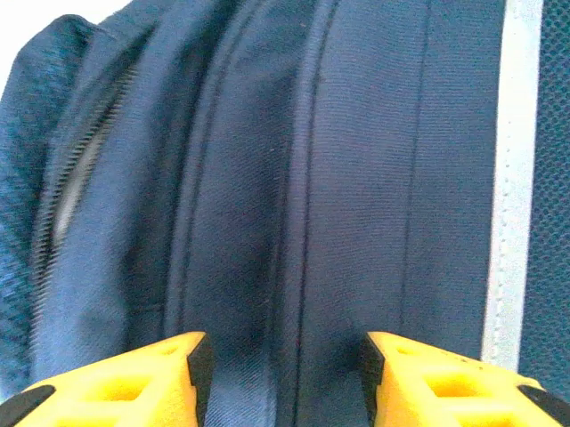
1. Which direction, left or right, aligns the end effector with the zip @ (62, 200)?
left
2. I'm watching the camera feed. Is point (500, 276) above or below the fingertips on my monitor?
above
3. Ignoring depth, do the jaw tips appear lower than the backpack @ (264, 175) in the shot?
yes
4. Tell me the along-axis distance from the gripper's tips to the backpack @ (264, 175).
approx. 22 mm
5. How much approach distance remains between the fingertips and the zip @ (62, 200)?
approx. 18 mm
